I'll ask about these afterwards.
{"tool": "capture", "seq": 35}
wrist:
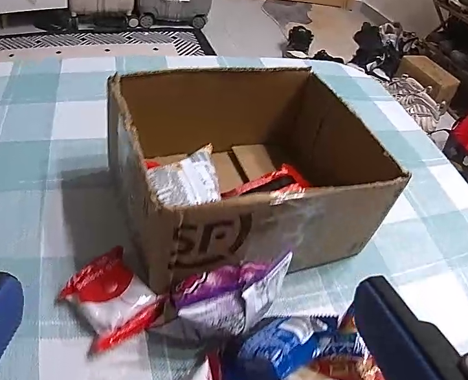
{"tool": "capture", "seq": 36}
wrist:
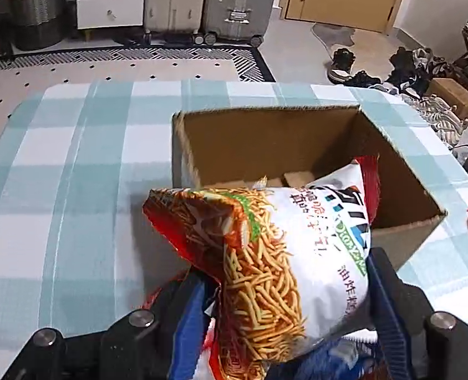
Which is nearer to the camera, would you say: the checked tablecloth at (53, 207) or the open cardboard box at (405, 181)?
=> open cardboard box
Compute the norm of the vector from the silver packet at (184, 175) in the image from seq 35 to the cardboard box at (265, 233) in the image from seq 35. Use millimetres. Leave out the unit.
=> 83
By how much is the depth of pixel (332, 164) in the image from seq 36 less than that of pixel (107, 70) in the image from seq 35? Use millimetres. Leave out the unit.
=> 131
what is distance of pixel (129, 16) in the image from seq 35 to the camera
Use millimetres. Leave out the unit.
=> 1787
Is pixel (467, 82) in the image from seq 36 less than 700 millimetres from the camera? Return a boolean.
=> false
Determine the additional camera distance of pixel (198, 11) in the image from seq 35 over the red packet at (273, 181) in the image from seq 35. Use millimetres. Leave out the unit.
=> 1511
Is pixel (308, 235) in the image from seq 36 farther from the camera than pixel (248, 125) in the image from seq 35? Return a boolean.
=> false
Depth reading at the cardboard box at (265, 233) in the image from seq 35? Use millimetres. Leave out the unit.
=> 272
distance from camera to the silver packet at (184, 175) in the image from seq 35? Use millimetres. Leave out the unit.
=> 311
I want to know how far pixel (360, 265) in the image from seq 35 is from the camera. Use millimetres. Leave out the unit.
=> 363
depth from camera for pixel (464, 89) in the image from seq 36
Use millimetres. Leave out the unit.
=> 1571
